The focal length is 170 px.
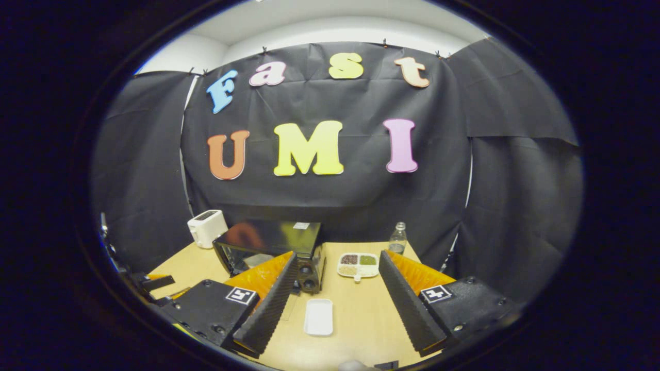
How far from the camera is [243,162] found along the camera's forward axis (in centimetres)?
77.3

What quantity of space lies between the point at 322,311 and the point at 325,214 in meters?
0.53

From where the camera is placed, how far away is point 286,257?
0.445 feet

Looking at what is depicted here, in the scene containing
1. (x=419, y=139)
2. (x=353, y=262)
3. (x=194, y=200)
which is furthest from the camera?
(x=194, y=200)

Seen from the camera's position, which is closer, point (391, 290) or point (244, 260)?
point (391, 290)

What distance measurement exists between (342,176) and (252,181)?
1.524 ft

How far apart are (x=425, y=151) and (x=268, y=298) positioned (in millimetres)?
840

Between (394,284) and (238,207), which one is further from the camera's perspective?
(238,207)

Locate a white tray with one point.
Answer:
[319, 317]

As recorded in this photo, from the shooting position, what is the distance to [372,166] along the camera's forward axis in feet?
2.40

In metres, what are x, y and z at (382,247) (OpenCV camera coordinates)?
(0.220, 0.291, 0.652)

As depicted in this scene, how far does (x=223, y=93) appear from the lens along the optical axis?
69.3 centimetres

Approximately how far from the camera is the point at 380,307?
331mm

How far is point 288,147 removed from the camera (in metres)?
0.76

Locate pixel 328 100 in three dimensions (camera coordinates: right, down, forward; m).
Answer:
(-0.015, -0.495, 0.705)

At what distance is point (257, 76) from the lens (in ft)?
2.20

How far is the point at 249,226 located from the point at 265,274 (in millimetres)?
506

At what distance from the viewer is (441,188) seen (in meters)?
0.71
